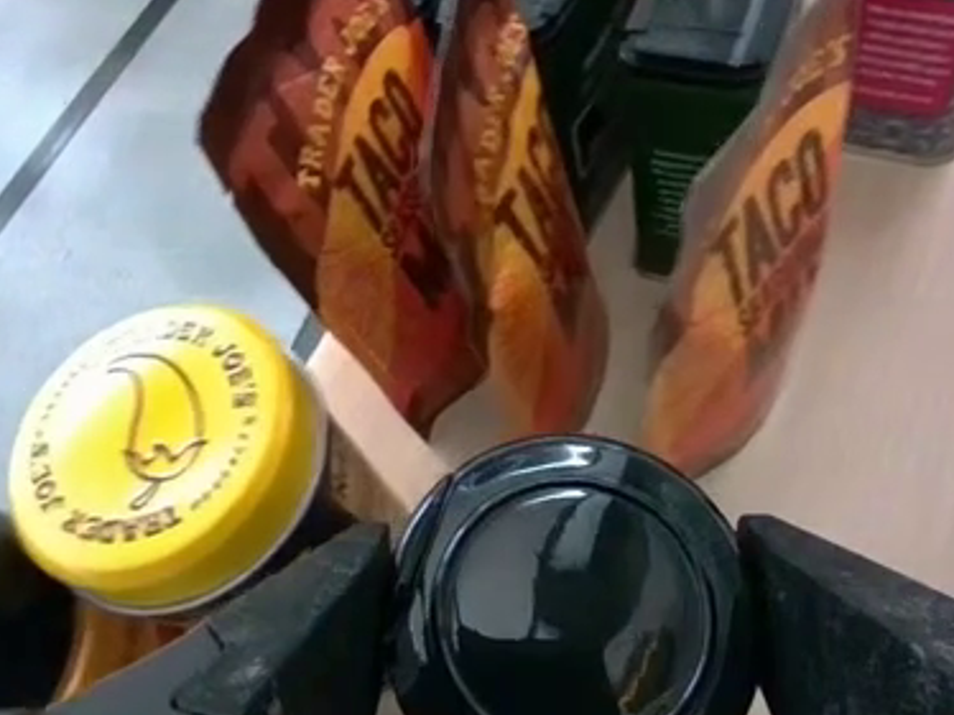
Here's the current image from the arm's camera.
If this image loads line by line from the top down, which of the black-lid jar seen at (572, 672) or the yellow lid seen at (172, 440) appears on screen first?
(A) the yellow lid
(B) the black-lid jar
A
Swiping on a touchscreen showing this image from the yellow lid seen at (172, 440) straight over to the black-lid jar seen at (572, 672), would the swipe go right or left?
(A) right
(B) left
A
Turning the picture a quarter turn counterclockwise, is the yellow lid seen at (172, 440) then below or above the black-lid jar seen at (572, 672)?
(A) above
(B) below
B
